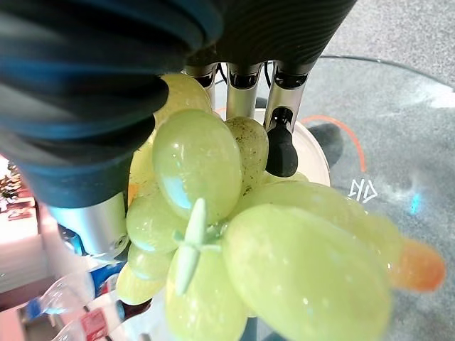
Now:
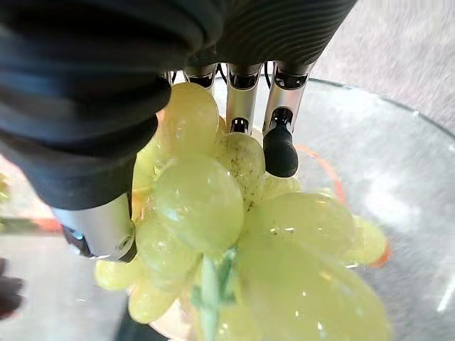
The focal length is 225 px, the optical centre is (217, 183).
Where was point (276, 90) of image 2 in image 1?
on the gripper
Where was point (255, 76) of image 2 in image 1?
on the gripper
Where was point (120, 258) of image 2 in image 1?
on the gripper
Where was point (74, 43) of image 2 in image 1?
on the gripper
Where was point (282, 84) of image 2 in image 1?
on the gripper
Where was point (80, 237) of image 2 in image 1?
on the gripper
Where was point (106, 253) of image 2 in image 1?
on the gripper
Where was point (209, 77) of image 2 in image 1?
on the gripper
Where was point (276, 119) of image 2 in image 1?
on the gripper
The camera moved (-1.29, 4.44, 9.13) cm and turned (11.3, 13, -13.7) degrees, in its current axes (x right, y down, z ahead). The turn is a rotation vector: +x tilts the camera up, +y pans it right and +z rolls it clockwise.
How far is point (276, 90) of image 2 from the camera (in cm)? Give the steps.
Same point in image 1: it moves with the camera, so can't triangulate
Estimated depth ≈ 12.4 cm
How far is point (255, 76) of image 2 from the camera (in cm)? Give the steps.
Same point in image 1: it moves with the camera, so can't triangulate
Estimated depth ≈ 13.9 cm
